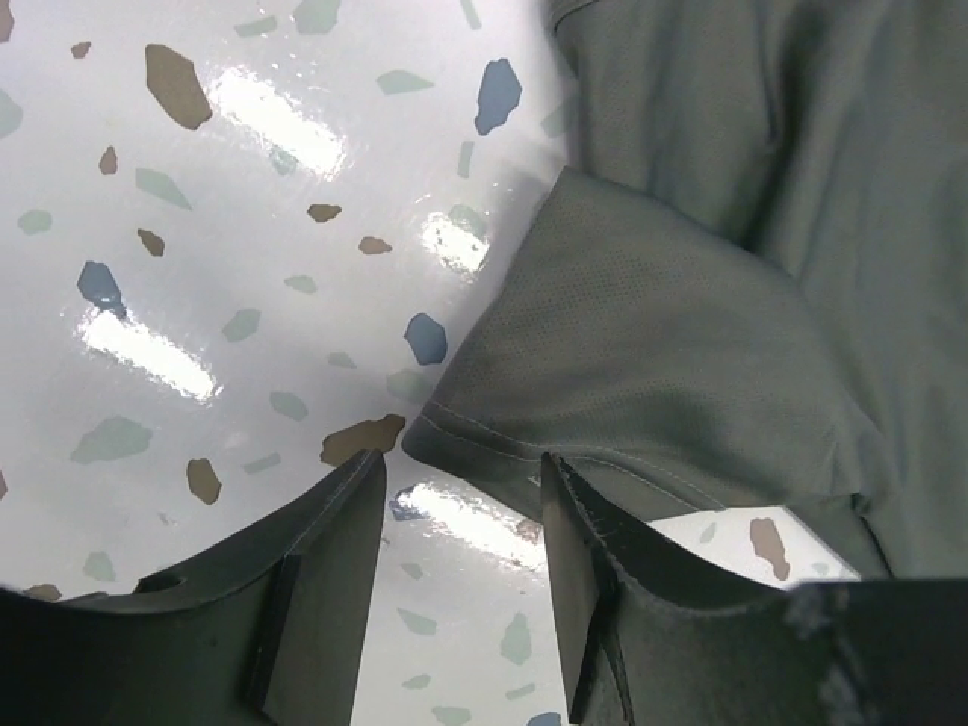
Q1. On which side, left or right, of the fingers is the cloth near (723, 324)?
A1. right

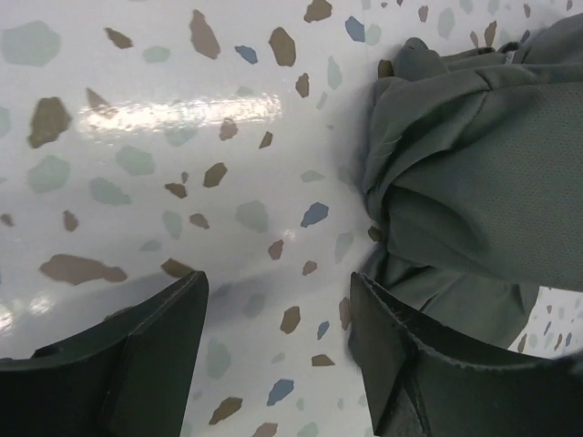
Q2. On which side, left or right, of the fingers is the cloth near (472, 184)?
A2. right

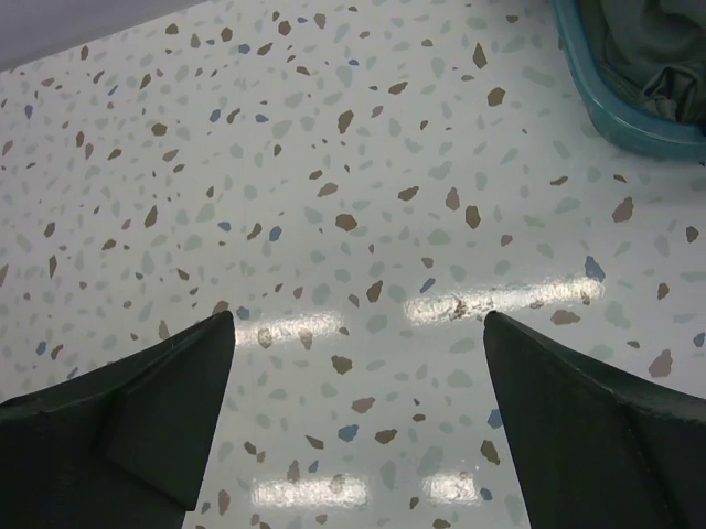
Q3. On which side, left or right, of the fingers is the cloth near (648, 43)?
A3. right

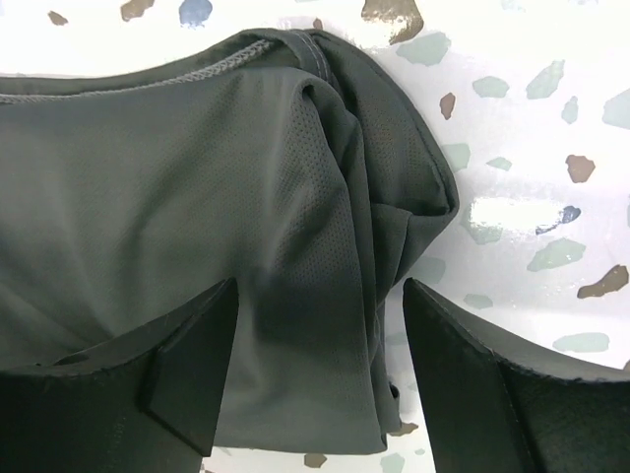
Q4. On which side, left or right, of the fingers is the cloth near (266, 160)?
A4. left

